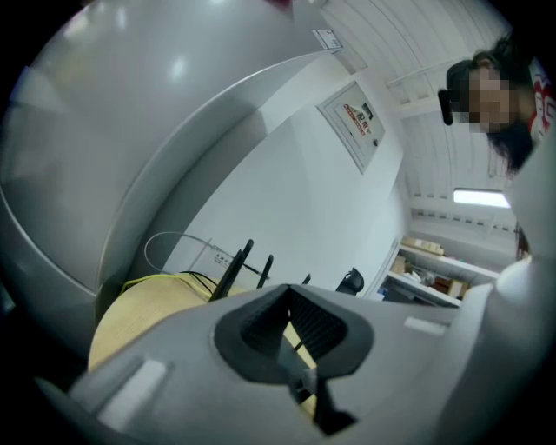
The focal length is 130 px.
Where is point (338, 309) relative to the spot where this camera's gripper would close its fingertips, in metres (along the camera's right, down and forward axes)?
(0.024, -0.004, -0.049)

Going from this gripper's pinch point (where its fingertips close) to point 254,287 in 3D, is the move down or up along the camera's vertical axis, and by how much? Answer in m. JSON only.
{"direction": "down", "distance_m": 0.213}

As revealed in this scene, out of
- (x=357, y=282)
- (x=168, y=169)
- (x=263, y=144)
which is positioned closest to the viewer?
(x=168, y=169)

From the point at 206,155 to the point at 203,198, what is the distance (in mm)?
200

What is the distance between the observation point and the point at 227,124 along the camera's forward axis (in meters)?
0.371

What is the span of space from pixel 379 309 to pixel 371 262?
154.7cm

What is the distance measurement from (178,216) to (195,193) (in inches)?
5.25

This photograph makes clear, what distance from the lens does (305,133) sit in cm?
48.2

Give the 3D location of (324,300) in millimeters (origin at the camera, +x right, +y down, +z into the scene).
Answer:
(28, 51, 73)

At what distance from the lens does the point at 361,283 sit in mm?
926

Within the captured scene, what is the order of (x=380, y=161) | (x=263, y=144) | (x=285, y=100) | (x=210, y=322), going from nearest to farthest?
(x=210, y=322)
(x=263, y=144)
(x=285, y=100)
(x=380, y=161)

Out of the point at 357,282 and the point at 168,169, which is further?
the point at 357,282

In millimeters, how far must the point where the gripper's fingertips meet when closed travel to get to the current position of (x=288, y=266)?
474

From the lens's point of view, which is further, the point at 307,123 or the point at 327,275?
the point at 327,275

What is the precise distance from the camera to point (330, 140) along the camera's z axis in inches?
20.95

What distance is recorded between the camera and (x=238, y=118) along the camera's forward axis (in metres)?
0.434

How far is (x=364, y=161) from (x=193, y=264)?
95.9 centimetres

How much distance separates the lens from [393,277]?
120.8cm

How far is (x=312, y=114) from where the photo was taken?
478 mm

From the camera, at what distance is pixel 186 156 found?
0.275m

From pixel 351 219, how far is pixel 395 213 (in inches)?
47.98

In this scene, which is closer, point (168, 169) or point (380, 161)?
point (168, 169)

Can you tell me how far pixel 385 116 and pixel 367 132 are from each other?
1.384 feet

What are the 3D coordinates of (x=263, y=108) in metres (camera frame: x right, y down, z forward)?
(-0.092, -0.599, 0.570)

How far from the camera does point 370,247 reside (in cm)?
115.0

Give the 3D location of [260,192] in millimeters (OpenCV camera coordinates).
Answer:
(-74, -99, 458)

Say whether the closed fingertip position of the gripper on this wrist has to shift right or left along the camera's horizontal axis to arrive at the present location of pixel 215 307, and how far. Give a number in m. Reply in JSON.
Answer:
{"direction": "left", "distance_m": 0.047}
